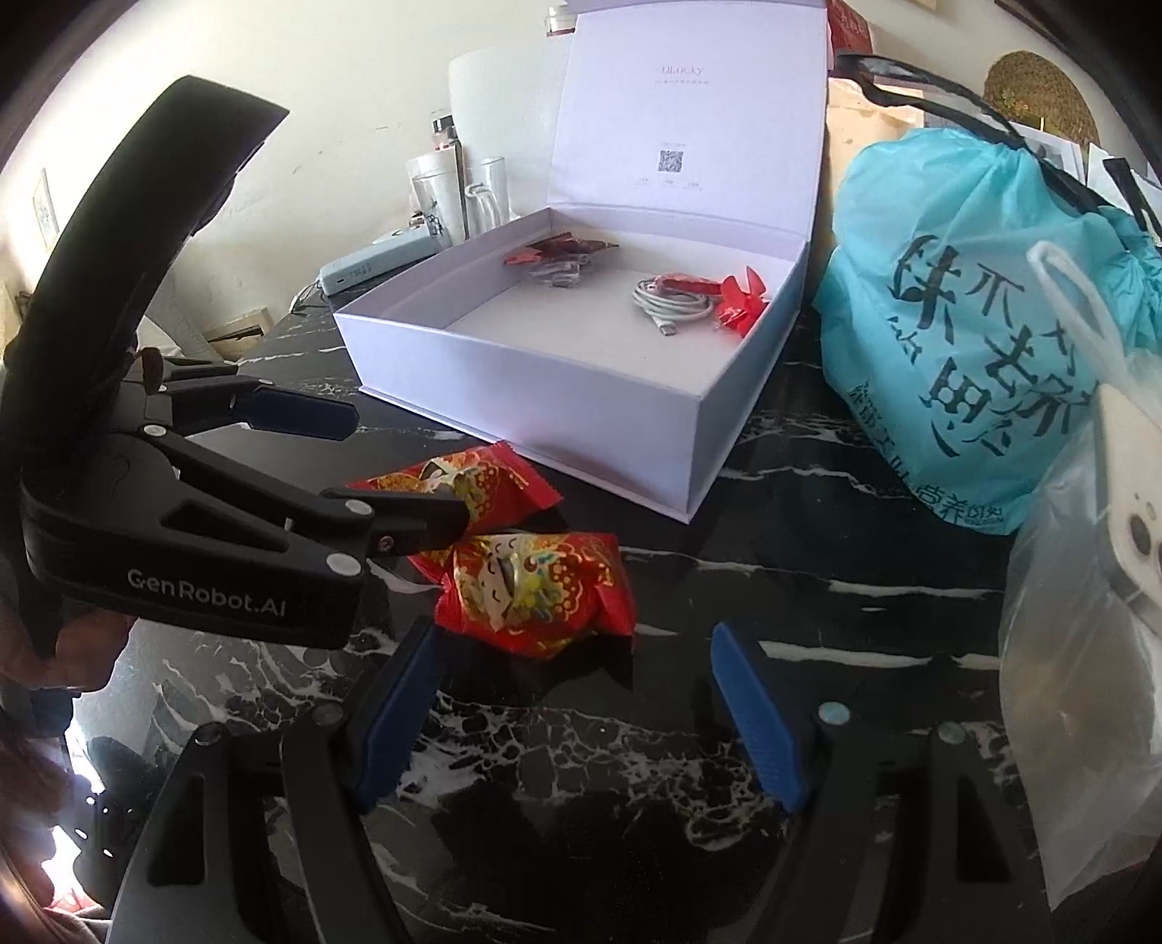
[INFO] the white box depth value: 15.2cm.
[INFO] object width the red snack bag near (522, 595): 3.6cm.
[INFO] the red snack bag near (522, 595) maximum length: 5.6cm.
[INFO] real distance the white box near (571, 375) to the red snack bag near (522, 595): 7.7cm.
